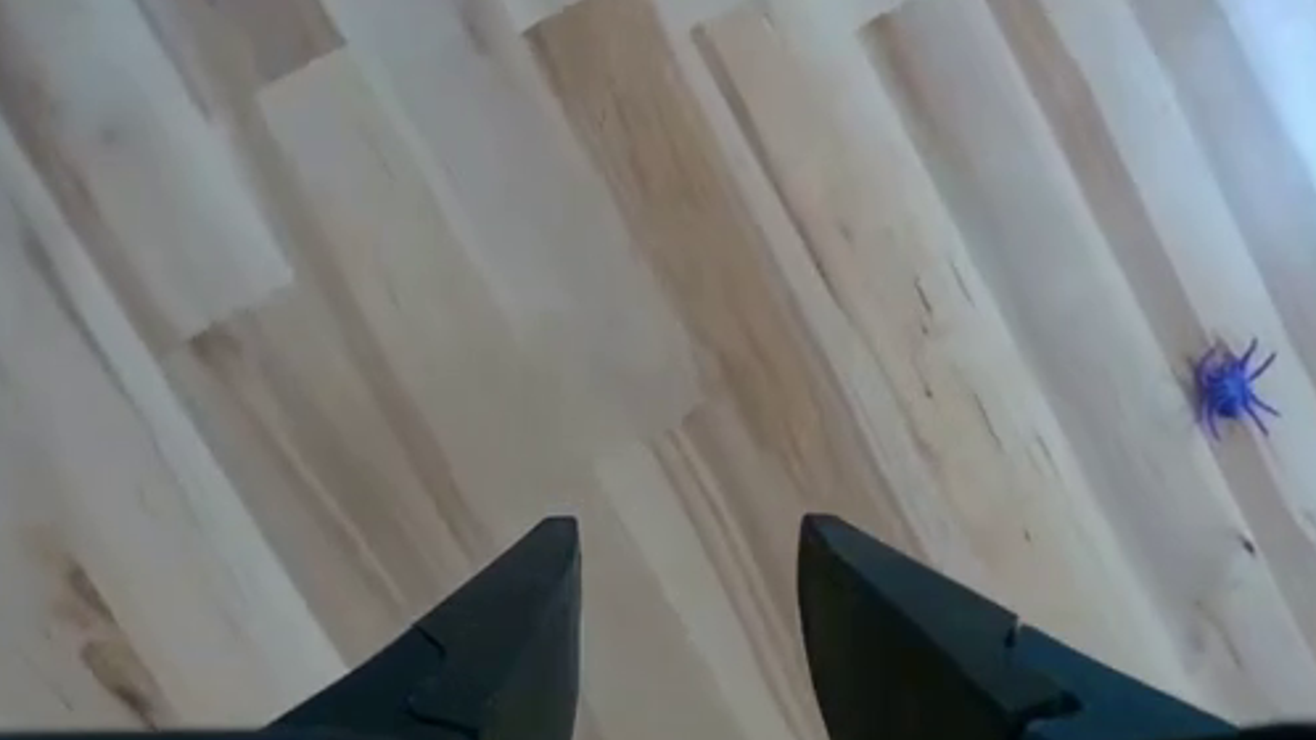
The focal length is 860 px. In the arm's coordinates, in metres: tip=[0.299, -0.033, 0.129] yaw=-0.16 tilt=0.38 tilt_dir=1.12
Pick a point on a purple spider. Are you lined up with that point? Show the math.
Purple spider: at (1224, 373)
Going straight down, the gripper lands at: (601, 468)
Gap right in the image ≈ 0.207 m
Gap up in the image ≈ 0.029 m
Image right, in the arm's axes = (cos(yaw), sin(yaw)) = (cos(-0.16), sin(-0.16)) = (0.987, -0.159)
Image up, in the arm's axes = (-sin(yaw), cos(yaw)) = (0.159, 0.987)
Move = gap right · image right + gap up · image up = 0.207 · (0.987, -0.159) + 0.029 · (0.159, 0.987) = (0.209, -0.004) m
New position = tip + move = (0.299, -0.033) + (0.209, -0.004) = (0.508, -0.037) m
Distance to move = √(0.209² + (-0.004)²) = 0.209 m
Lined up (within 0.02 m)? 0.209 ≥ 0.02, so no
